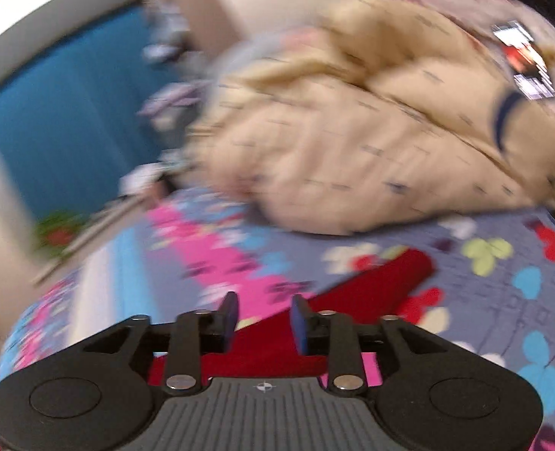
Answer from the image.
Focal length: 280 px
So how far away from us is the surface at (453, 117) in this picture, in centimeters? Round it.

33

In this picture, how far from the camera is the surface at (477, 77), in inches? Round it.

12

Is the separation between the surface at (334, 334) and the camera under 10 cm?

Yes

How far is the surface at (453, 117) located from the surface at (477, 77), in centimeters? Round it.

8

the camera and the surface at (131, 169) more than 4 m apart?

No

